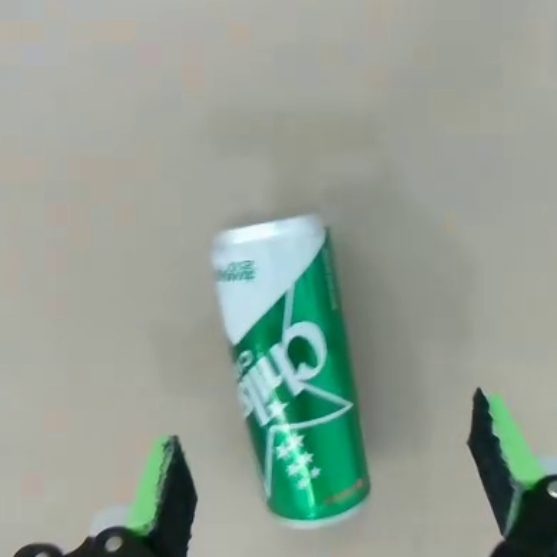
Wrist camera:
The real-world width of the green can is close to 0.049 m.
